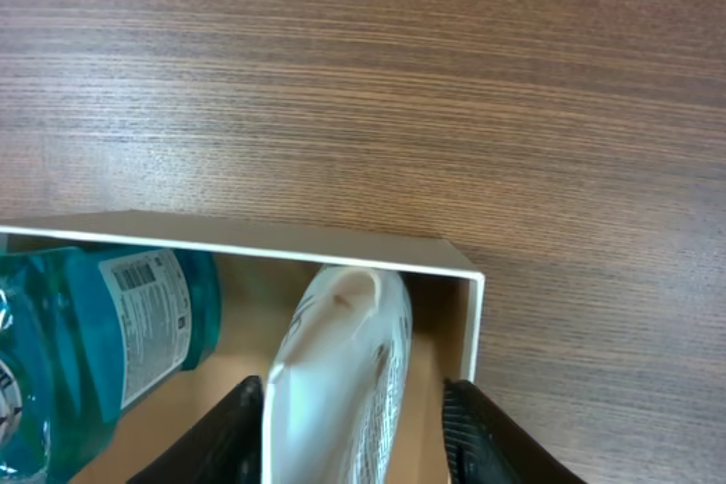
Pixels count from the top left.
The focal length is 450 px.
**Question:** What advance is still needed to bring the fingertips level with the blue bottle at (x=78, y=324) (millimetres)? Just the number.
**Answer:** 47

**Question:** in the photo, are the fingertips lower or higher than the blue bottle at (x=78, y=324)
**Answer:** lower

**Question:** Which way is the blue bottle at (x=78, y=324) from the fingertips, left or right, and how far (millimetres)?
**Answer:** 93 left

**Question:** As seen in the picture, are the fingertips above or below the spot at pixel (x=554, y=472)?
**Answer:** above

